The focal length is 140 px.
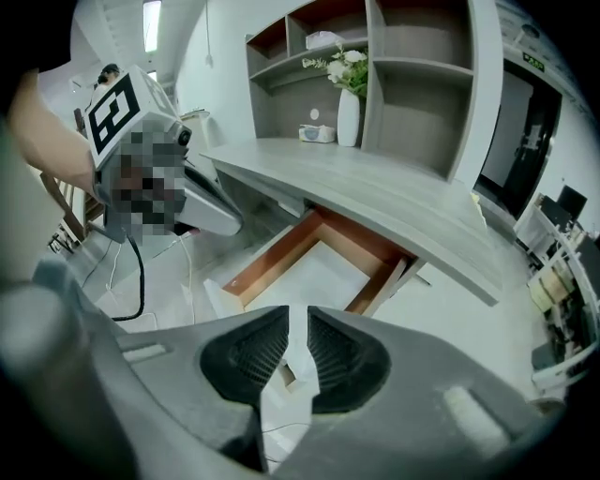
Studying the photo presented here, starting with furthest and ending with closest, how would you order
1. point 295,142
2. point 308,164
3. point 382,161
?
point 295,142 → point 382,161 → point 308,164

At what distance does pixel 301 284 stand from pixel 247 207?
0.753m

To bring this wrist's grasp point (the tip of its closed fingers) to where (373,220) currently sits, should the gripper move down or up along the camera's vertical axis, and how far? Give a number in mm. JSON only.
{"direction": "up", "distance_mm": 70}

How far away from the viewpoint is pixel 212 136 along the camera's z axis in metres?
1.398

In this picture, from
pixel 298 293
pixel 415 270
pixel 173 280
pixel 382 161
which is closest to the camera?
pixel 415 270

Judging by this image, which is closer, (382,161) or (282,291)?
(282,291)

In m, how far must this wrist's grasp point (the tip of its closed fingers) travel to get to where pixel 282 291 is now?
0.139

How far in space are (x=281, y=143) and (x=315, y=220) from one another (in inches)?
15.26

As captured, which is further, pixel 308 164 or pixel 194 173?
pixel 308 164

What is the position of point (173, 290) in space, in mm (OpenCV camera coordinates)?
(-877, 365, 776)

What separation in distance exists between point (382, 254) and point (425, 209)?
10.9 centimetres

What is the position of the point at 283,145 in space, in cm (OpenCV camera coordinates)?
(-5.2, -32.8, 44.8)

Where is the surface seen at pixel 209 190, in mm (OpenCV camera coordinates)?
(-101, -54, 141)

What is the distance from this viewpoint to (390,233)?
0.391ft

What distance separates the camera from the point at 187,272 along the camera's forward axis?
2.777ft

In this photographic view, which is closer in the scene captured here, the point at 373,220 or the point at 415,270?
the point at 373,220

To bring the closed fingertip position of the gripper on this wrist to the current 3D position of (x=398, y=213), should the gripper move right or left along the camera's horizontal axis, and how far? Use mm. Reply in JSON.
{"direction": "right", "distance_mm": 119}

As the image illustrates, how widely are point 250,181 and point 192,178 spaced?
10.62 inches

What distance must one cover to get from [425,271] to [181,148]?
1.165 metres

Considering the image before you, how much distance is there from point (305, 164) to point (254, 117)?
2.128ft

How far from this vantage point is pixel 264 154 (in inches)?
14.14

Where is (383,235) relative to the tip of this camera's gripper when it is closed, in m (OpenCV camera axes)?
(0.090, -0.056, 0.019)

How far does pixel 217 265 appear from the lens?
0.938 m

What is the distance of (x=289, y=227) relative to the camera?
259 mm

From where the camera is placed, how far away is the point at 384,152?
0.382 metres

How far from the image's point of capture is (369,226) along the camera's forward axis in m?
0.133

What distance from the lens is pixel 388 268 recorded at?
228mm
